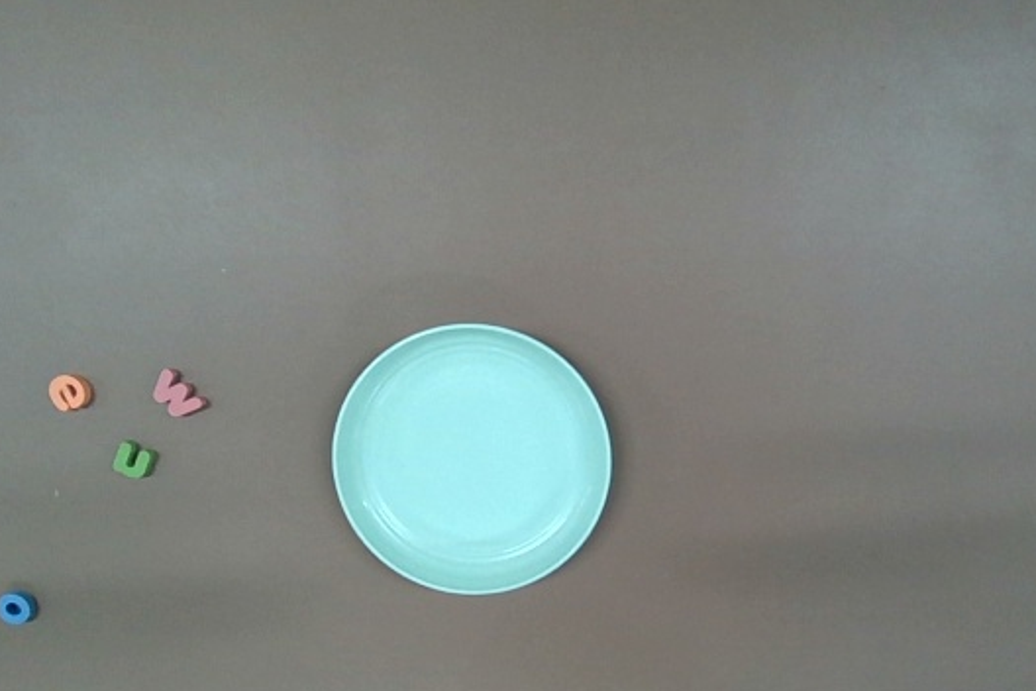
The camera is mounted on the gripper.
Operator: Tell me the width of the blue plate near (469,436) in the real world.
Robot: 19.7 cm
